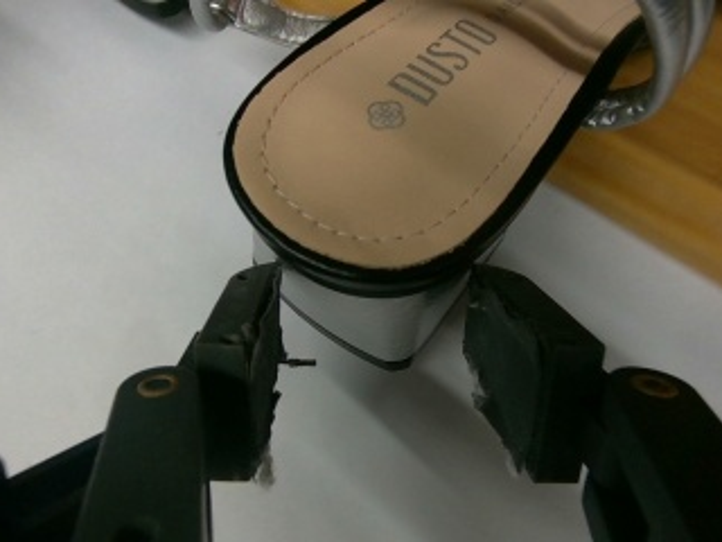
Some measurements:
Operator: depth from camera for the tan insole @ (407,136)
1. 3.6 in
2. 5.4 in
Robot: 1
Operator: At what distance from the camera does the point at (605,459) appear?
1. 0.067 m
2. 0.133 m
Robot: 1
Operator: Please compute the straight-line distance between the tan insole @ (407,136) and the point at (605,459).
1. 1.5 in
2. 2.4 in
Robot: 2
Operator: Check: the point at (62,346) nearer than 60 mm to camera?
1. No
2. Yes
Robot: 1
